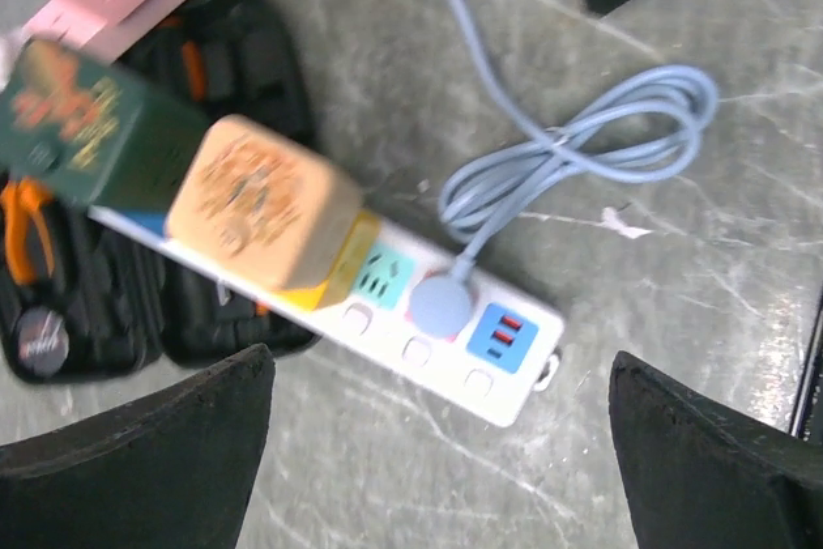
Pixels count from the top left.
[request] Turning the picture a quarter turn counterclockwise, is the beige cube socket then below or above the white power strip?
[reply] below
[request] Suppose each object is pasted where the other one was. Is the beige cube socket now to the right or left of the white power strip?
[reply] right
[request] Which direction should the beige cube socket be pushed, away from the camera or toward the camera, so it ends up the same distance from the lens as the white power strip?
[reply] away from the camera
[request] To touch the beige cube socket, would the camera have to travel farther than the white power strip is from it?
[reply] no
